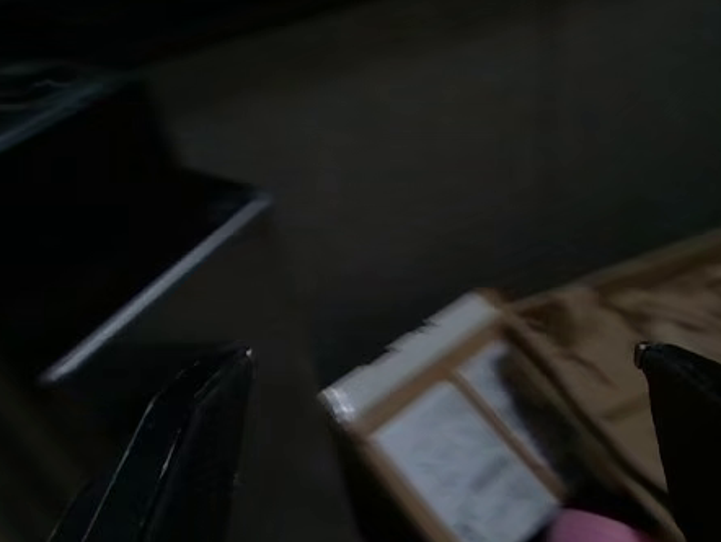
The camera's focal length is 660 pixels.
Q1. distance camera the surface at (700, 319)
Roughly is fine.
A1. 43 centimeters

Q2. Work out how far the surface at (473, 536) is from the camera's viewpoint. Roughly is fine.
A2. 36 centimeters

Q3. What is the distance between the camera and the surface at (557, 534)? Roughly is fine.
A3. 36 centimeters

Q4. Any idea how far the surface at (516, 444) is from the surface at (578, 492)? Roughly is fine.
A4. 4 centimeters

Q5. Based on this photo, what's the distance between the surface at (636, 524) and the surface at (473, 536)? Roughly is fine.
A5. 9 centimeters

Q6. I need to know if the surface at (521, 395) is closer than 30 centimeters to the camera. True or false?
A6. false

